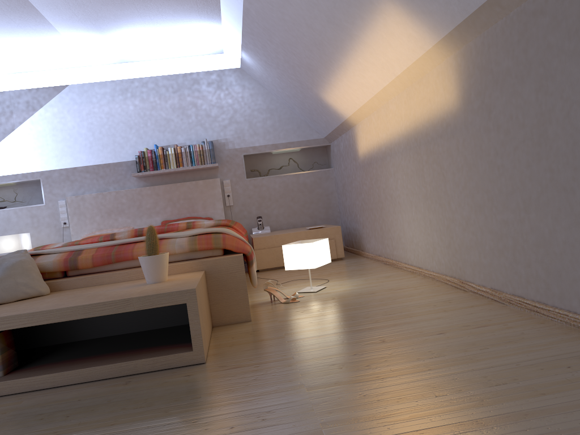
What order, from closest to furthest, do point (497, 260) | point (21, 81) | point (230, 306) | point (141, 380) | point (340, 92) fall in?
1. point (141, 380)
2. point (497, 260)
3. point (230, 306)
4. point (340, 92)
5. point (21, 81)

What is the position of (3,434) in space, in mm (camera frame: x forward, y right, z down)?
(1549, -883, 668)

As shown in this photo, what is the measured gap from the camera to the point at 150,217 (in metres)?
5.47

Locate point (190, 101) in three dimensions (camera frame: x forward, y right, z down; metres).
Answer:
(5.61, -1.12, -1.30)

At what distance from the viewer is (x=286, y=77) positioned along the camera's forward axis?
4817mm

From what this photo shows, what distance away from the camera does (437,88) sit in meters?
2.78

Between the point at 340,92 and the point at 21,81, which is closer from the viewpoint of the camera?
the point at 340,92

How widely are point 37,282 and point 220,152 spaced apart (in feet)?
11.2

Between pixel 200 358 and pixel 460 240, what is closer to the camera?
pixel 200 358

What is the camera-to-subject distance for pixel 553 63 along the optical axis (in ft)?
5.93

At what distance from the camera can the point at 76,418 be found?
5.25 feet

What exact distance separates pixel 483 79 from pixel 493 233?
72 cm

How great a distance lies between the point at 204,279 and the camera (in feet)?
8.39

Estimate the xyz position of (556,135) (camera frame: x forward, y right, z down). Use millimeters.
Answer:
(1842, 977, -302)

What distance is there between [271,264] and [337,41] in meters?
2.22

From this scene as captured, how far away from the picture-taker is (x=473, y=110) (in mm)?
2425

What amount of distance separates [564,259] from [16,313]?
2114mm

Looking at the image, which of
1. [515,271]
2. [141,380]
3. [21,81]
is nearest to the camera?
[141,380]

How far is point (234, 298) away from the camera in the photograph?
8.75ft

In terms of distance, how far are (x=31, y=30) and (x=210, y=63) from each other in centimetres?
187

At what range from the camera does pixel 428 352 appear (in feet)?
5.87

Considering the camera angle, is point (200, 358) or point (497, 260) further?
point (497, 260)

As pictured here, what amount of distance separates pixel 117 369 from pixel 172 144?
3930 mm
